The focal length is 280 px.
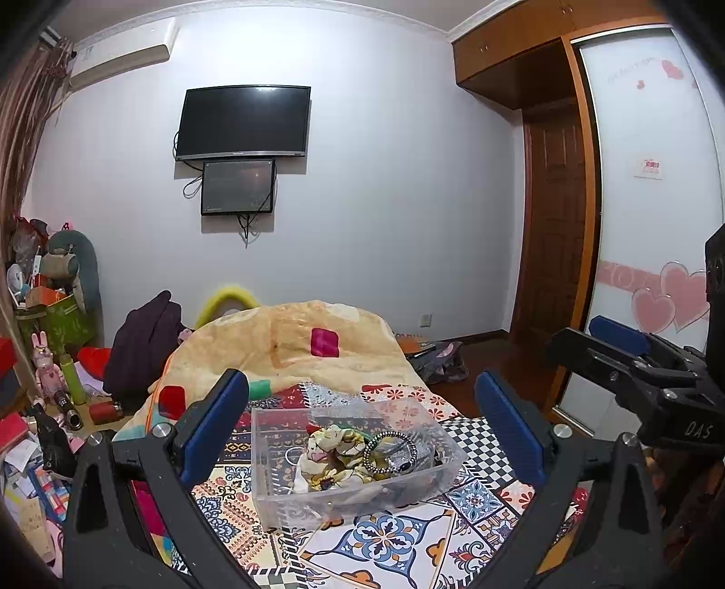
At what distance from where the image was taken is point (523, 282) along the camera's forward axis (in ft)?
6.716

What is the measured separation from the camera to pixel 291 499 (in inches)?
8.38

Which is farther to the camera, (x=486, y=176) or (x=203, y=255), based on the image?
(x=486, y=176)

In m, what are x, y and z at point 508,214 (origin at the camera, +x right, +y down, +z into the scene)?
(1.196, -0.642, 2.006)

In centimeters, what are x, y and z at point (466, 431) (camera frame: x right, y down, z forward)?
(18.8, 25.1, 43.6)

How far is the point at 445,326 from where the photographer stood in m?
2.035

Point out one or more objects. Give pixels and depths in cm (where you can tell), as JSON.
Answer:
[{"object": "smaller screen", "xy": [238, 187], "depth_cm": 125.7}, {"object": "puffy yellow quilt", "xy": [290, 345], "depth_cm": 75.2}, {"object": "clear plastic box", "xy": [353, 458]}, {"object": "dark beaded hair tie", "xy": [389, 453]}, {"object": "flowery scrunchie", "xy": [328, 456], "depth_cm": 26.9}, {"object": "black TV", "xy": [243, 123], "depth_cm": 116.6}]

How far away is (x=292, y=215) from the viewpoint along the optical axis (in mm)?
1470

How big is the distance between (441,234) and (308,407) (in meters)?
1.588

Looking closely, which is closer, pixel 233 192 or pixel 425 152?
pixel 233 192

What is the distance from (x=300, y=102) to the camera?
48.56 inches

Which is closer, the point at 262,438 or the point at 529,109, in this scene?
the point at 262,438

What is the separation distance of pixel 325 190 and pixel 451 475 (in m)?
1.490

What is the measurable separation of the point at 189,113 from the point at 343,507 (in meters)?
1.696

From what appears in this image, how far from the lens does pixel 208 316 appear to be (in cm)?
140.3

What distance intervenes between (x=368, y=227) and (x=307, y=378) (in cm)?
118.5

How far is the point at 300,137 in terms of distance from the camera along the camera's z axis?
1.295 m

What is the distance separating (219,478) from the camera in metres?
0.279
